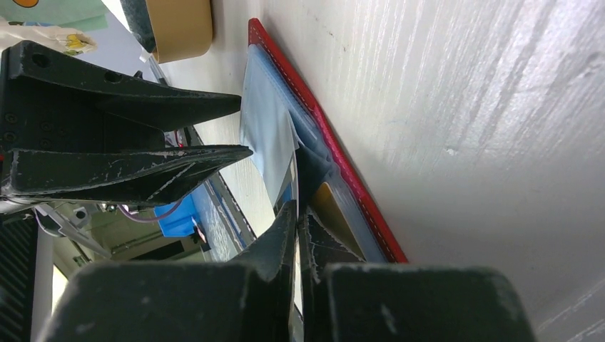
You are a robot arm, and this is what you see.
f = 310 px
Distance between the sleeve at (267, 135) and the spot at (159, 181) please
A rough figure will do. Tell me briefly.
Estimated: 9 cm.

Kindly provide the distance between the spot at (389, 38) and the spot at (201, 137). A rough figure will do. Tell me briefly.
Straight line: 40 cm.

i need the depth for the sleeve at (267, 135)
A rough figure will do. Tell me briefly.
Somewhere near 17 cm.

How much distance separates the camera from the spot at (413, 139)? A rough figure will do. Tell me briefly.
Around 9 cm.

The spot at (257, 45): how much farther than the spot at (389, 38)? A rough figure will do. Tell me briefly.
6 cm more distance.

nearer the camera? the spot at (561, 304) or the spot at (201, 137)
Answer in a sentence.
That would be the spot at (561, 304).

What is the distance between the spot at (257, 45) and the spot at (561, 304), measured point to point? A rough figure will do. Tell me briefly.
Looks like 15 cm.

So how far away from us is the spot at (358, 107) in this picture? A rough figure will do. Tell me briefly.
Estimated at 11 cm.

